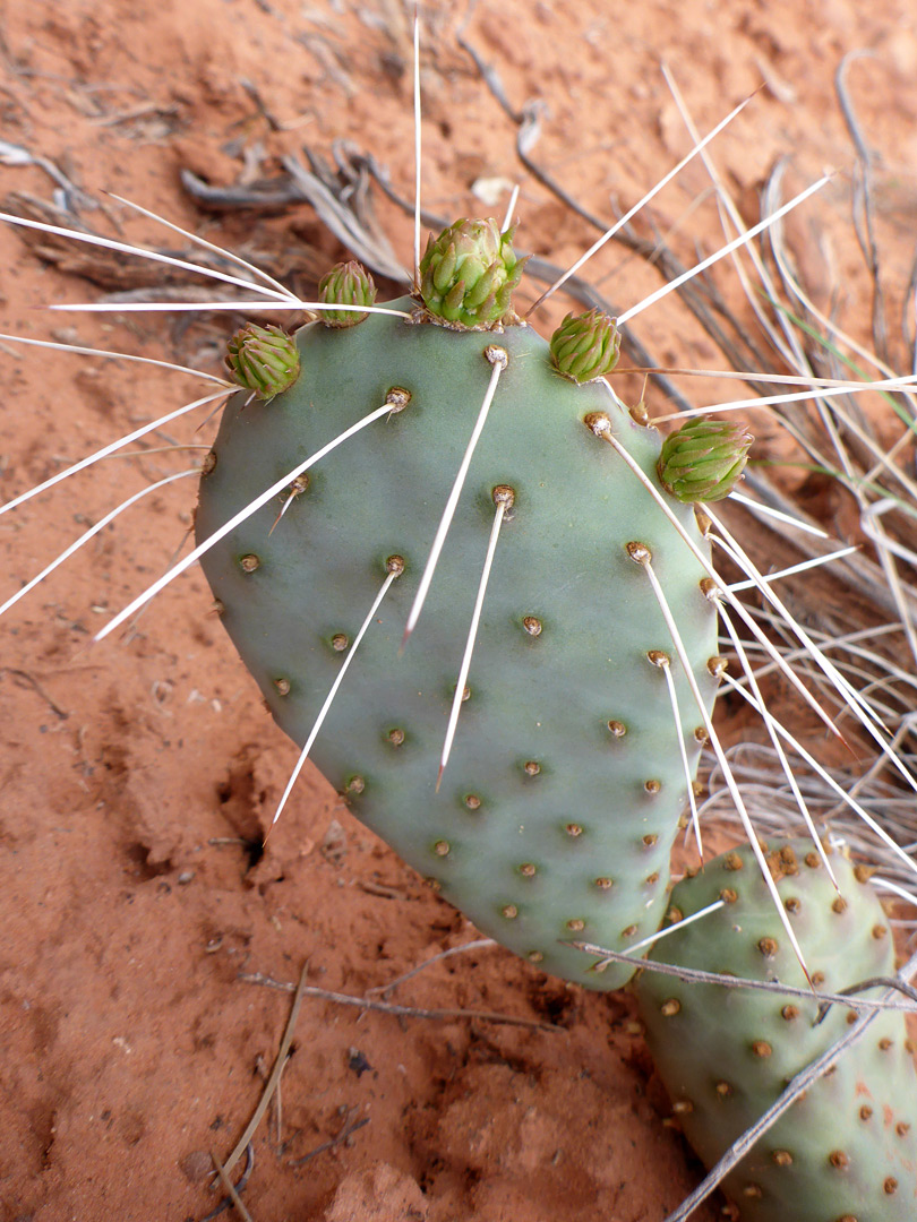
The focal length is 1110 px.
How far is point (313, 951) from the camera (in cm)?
29.1
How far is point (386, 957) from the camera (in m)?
0.300
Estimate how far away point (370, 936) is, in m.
0.304
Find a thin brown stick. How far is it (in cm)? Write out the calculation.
Position in the image: (394, 1008)
Opposite edges: (240, 979), (560, 1030)
Span in the image = sqrt((560 - 240)**2 + (1030 - 979)**2) = 324 px
True span ~ 8.1 cm
Distance = focal length * true span / span in the image = 1110 * 8.1 / 324 = 27.8 cm
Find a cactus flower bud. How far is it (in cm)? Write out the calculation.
Position in the image: (471, 275)
Opposite edges: (468, 327), (474, 220)
Span in the image = sqrt((474 - 468)**2 + (327 - 220)**2) = 107 px
True span ~ 1.8 cm
Distance = focal length * true span / span in the image = 1110 * 1.8 / 107 = 18.7 cm
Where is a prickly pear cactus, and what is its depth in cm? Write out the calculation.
Position in the image: (546, 613)
Opposite edges: (362, 326), (619, 980)
Span in the image = sqrt((619 - 362)**2 + (980 - 326)**2) = 703 px
True span ~ 13.4 cm
Distance = focal length * true span / span in the image = 1110 * 13.4 / 703 = 21.2 cm
